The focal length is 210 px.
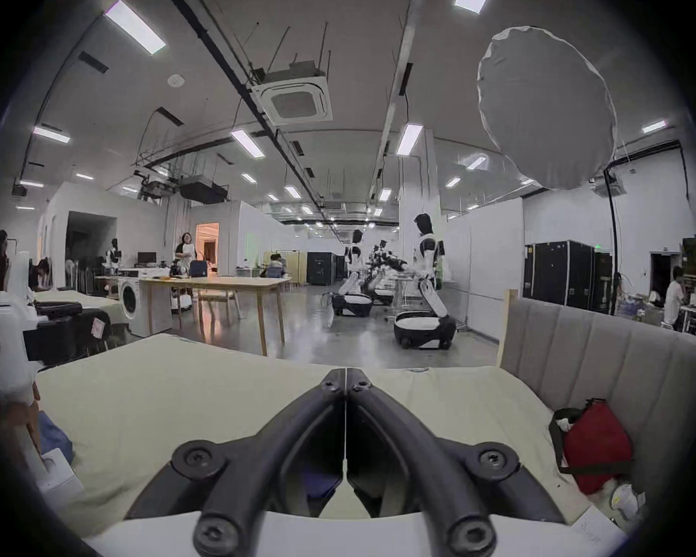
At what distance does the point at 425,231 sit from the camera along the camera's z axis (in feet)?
7.744

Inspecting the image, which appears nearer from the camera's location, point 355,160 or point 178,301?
point 178,301

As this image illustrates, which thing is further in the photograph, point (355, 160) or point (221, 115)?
point (355, 160)

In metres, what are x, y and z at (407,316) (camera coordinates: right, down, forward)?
(0.721, 0.455, 2.499)

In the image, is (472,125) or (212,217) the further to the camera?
(212,217)

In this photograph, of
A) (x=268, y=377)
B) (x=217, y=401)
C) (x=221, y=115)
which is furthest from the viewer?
(x=221, y=115)

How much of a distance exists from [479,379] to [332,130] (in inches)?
281.90

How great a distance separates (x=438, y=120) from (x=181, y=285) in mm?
6832

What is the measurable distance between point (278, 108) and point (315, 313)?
11.994 ft

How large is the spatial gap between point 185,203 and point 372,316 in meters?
7.544

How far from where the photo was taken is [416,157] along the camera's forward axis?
17.959ft

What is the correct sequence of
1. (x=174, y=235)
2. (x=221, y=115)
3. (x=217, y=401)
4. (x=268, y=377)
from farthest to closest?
(x=174, y=235), (x=221, y=115), (x=268, y=377), (x=217, y=401)

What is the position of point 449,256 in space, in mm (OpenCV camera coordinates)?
(1752, -387, 3423)

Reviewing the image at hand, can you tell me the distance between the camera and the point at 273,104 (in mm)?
2331

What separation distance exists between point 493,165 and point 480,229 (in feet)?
20.361

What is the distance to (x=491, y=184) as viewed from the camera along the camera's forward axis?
712.1 cm

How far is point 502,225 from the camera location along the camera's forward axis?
2.142 m

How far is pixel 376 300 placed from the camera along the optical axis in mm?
4820

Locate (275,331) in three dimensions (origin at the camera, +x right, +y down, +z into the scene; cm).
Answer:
(-102.2, 74.6, 283.3)

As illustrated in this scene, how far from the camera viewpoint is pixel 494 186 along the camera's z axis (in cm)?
711.1

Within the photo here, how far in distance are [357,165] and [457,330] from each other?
7.415 m

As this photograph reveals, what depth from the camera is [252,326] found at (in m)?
3.005

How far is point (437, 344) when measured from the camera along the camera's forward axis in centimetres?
217.2
